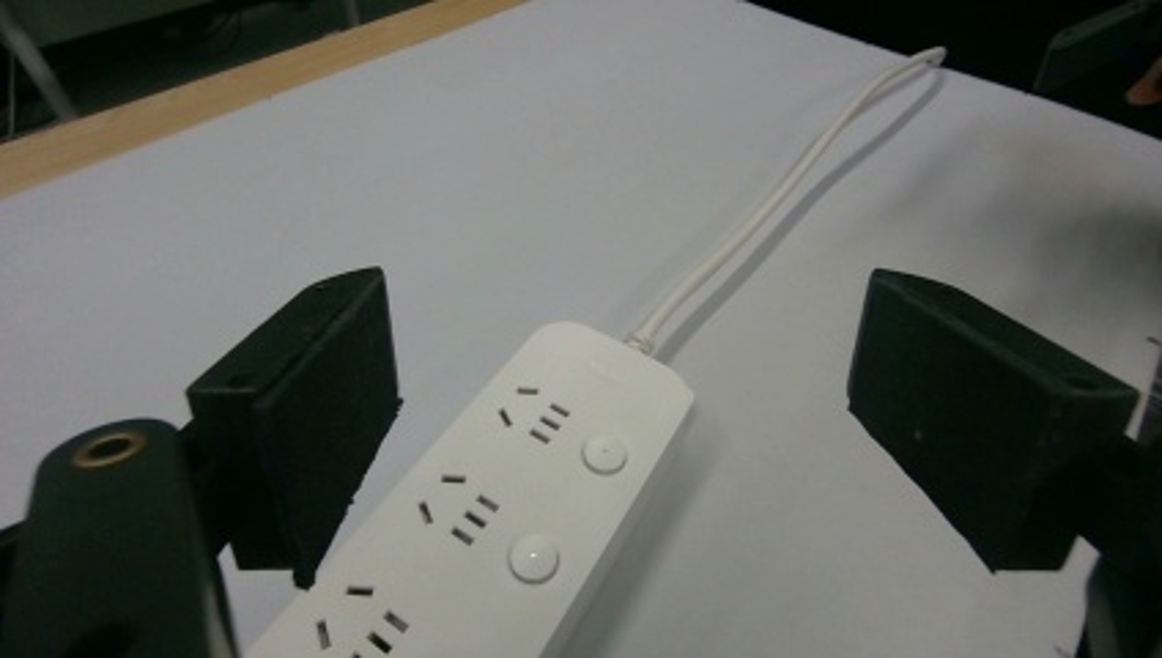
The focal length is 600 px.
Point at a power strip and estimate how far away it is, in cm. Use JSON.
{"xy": [467, 574], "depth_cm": 17.3}
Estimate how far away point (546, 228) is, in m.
0.329
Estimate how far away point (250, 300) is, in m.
0.286
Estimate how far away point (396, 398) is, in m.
0.101
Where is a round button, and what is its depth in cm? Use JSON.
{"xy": [535, 557], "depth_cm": 17.6}
